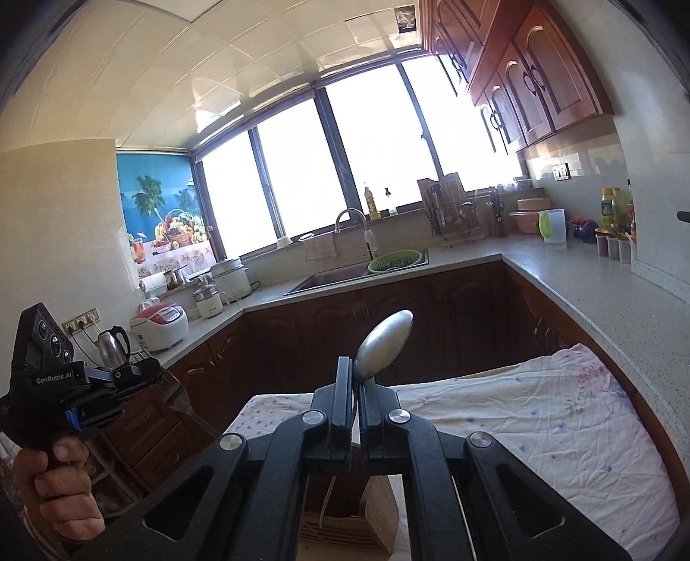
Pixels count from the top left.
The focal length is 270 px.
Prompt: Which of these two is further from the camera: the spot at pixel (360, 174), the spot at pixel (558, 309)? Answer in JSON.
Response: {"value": "spot at pixel (360, 174)"}

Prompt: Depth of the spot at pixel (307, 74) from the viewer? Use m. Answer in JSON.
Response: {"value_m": 1.50}

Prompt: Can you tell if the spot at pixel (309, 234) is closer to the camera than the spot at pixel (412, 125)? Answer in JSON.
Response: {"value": false}

